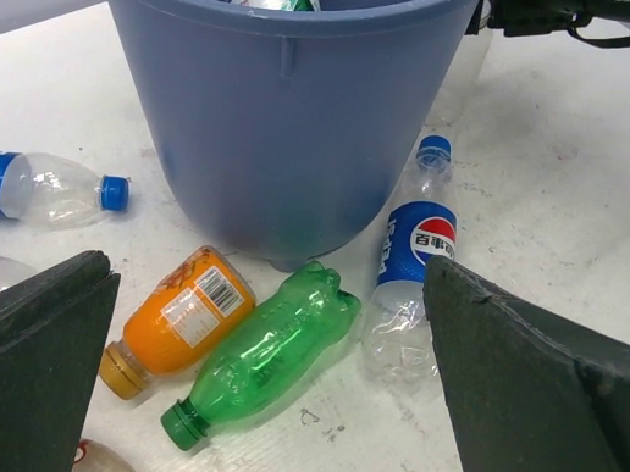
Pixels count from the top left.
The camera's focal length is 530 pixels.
Question: After rotating the picture a whole turn, is the green bottle at pixel column 266, row 353 on the right or left of the Pepsi bottle at pixel column 33, row 188?
Answer: right

Question: From the camera's viewpoint, on which side of the Pepsi bottle at pixel column 33, row 188 is the orange juice bottle at pixel column 198, row 304 not located: left or right?
Answer: left

Question: If the orange juice bottle at pixel column 198, row 304 were knocked straight sideways toward the farther of the photo's left and right edges, which edge would it head for, left or right?
Answer: right

Question: Cutting away the image from the top down, is the Pepsi bottle at pixel column 33, row 188 gone before the orange juice bottle at pixel column 198, row 304?
Answer: yes

